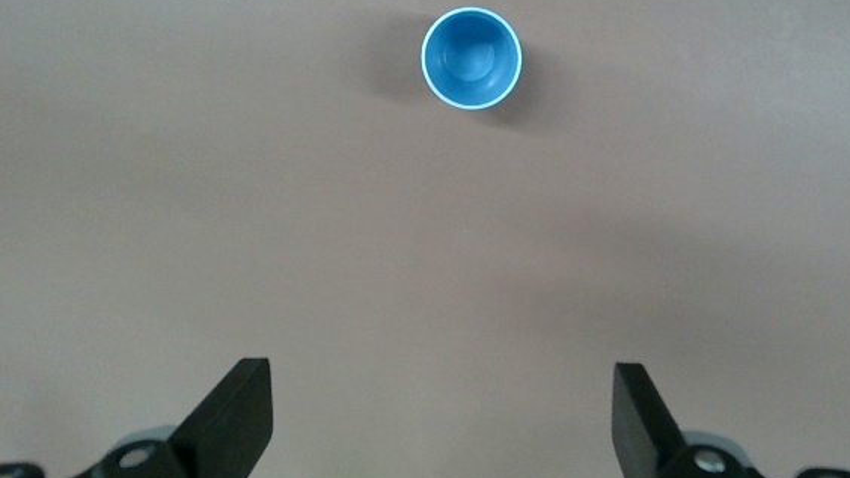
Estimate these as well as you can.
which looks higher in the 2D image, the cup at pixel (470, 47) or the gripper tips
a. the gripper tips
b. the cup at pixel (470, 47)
b
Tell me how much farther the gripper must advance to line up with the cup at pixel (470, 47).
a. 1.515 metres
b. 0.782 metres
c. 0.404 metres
c
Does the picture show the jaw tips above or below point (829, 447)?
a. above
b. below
a
